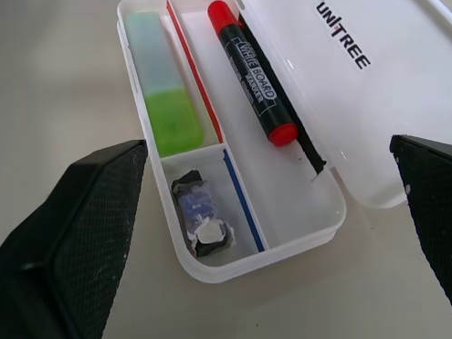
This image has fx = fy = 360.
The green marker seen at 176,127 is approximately 1 inch in width.
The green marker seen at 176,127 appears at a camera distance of 8 inches.
